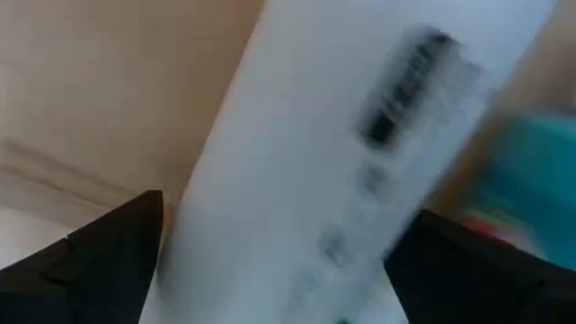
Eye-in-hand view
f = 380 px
Please report the distance between the lens and the teal bottle near column 538, row 183. -> 10.3 cm.
Give me the fingertip distance to the white paint bottle near column 362, row 141. -> 4.8 cm.
Which way should you move, and how far in each direction, so you point directly at the teal bottle near column 538, row 183? -> Right 7.2 cm / up 0.9 cm.
